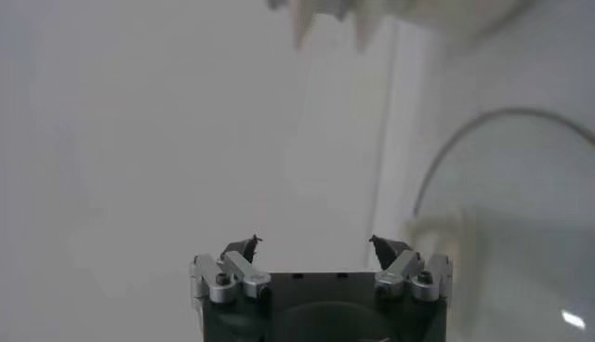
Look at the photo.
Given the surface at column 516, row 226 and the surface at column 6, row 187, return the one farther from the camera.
the surface at column 6, row 187

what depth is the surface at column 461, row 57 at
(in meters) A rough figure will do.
0.34 m

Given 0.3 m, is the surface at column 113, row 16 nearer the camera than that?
no

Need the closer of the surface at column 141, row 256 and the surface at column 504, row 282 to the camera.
the surface at column 504, row 282

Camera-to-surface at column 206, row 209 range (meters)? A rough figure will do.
0.58 m

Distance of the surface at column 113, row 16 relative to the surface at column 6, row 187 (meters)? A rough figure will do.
0.37 m

